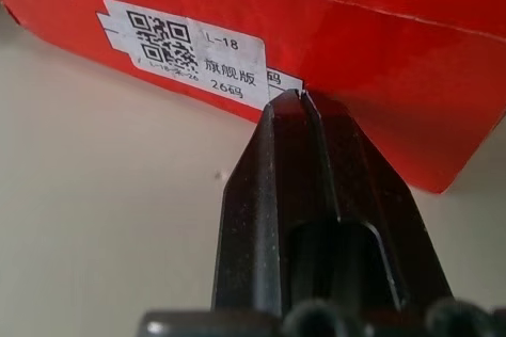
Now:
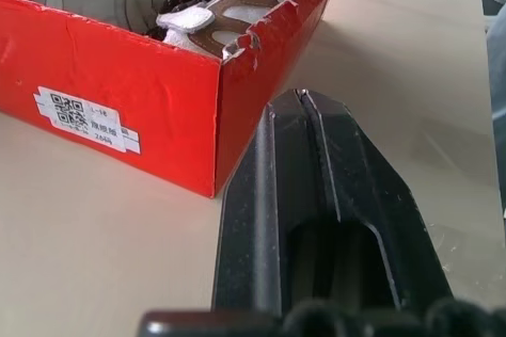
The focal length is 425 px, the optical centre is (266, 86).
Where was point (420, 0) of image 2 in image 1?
out of view
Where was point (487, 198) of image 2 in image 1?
out of view
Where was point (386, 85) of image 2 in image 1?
out of view
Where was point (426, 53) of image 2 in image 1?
out of view
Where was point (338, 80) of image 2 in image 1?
out of view
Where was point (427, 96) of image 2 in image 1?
out of view
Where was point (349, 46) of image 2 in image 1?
out of view
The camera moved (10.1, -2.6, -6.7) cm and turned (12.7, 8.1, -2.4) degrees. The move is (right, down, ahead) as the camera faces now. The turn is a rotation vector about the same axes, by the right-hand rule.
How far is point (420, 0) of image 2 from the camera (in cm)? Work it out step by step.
In image 1: out of view, so can't triangulate
Depth ≈ 38.0 cm
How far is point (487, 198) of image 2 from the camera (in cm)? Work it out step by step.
In image 1: out of view, so can't triangulate
Depth ≈ 21.8 cm
